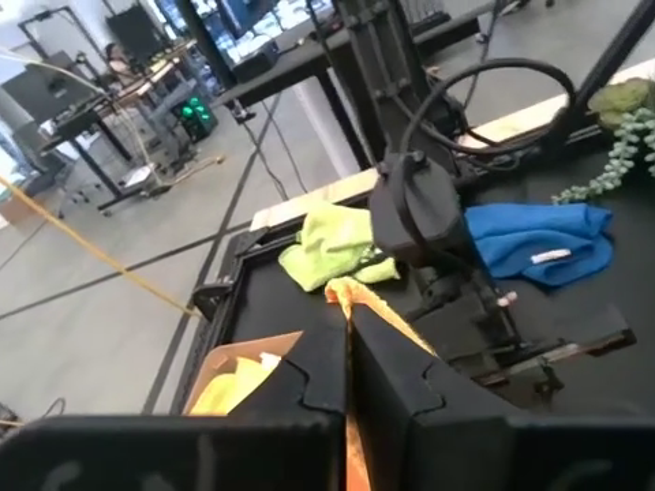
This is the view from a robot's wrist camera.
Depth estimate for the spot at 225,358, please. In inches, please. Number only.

20.3

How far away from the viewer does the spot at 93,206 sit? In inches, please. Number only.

187.7

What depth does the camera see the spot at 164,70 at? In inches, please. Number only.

186.1

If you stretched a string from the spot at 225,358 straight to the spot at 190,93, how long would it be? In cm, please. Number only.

495.8

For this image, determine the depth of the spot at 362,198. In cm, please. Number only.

73.7

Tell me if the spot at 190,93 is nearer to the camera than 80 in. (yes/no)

No

